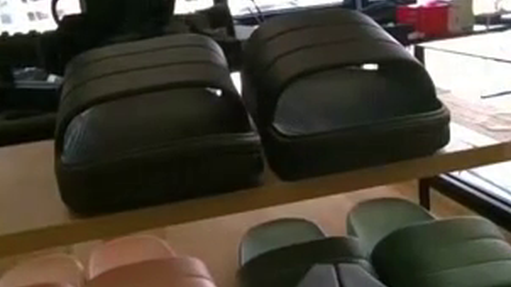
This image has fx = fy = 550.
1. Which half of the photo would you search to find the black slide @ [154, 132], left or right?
Left
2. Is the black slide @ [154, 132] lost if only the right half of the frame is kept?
Yes
